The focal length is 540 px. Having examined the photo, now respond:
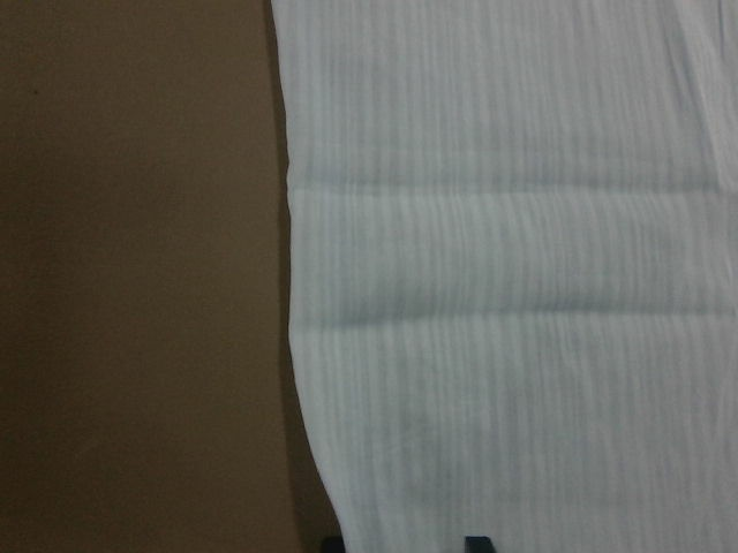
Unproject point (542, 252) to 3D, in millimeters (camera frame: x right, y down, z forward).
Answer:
(56, -9, 173)

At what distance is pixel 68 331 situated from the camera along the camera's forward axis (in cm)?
15.4

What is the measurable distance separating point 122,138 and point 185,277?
48 millimetres

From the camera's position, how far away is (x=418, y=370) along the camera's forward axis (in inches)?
6.37

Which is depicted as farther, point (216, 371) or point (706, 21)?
point (706, 21)

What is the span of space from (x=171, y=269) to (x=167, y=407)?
40 millimetres

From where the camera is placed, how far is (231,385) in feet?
0.514

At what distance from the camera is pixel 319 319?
16.2 centimetres

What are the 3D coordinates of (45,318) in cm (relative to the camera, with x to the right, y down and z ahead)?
(-9.3, 1.1, 15.4)

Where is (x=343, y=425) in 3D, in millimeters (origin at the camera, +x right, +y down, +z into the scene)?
(-8, 43, 157)

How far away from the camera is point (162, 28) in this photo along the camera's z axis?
17.3 centimetres

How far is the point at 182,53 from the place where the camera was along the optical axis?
0.173 m

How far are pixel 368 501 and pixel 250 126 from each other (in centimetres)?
12.0

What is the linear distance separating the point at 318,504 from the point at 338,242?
3.03 inches

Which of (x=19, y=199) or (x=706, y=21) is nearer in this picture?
(x=19, y=199)

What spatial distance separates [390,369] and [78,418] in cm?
8.9

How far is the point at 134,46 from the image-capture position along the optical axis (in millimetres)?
171

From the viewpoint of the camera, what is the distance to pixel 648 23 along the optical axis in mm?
192

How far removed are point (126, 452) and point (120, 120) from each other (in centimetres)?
10.0

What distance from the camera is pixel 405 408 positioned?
0.160 metres
